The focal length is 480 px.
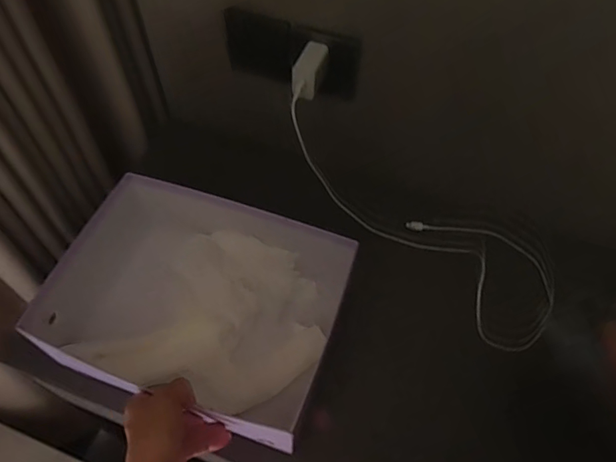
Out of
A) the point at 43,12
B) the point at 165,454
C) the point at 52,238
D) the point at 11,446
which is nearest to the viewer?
the point at 165,454

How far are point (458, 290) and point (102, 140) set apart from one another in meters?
0.604

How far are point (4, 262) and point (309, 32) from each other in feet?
1.656

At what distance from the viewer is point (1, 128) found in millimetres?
565

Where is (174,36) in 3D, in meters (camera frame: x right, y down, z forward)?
(-0.182, -0.265, 0.662)

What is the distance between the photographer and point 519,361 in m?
0.617

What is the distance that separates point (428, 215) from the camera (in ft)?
2.298

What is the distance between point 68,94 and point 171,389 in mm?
461

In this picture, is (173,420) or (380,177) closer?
(173,420)

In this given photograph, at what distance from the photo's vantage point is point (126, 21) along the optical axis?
71.6 cm

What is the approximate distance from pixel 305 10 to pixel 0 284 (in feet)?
1.798

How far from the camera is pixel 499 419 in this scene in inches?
24.88

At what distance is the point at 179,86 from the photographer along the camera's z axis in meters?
0.721

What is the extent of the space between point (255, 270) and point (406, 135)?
28.4 centimetres

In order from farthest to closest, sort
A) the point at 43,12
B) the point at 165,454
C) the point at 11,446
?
the point at 11,446, the point at 43,12, the point at 165,454

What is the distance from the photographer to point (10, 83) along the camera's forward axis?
0.562 meters

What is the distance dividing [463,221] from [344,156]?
19.4 cm

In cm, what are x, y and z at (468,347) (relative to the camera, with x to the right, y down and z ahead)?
(21.9, 15.9, 66.0)

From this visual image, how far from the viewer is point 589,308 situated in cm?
47.4

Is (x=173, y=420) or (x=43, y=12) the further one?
(x=43, y=12)

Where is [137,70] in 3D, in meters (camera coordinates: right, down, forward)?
(-0.278, -0.261, 0.789)

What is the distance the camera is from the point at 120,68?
28.75 inches

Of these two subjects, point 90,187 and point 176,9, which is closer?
point 176,9
